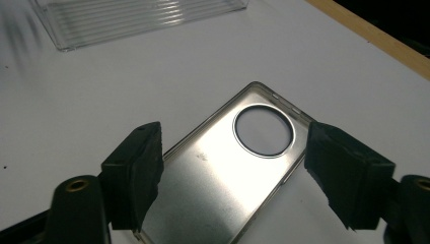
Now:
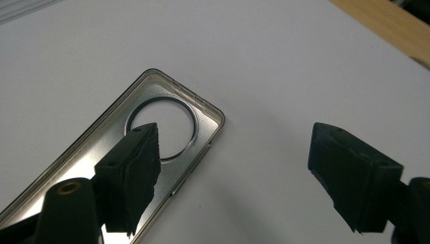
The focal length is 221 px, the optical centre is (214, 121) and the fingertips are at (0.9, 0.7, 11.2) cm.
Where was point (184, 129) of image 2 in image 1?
[281, 132]
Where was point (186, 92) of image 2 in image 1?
[284, 102]
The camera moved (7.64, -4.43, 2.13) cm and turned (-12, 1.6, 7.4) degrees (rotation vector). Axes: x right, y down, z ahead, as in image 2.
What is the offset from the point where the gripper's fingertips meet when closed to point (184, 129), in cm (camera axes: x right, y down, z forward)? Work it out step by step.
In image 1: (281, 132)
Lens distortion: small
With the camera's turn undone = (281, 132) rotated by (12, -1.6, -7.4) degrees = (273, 77)
Parallax in x = 273 − 184 = 89 px
Pixels from centre = 273 − 214 = 59 px
Depth = (focal length × move right − pixels from centre × move ahead) ÷ parallax = (221 × 7.64 − 59 × 2.13) ÷ 89 = (1688.44 − 125.67) ÷ 89 = 1562.77 ÷ 89 = 17.6 cm
Right of the camera = (x − centre x) × depth ÷ focal length = (184 − 214) × 17.6 ÷ 221 = -2.4 cm
Down from the camera = (y − centre y) × depth ÷ focal length = (129 − 121) × 17.6 ÷ 221 = 0.6 cm
From the fingertips = (right, down, depth) − fingertips = (-2.4, 0.6, 17.6) − (0.9, 0.7, 11.2) = (-3.3, -0.1, 6.4) cm
Between the fingers? no
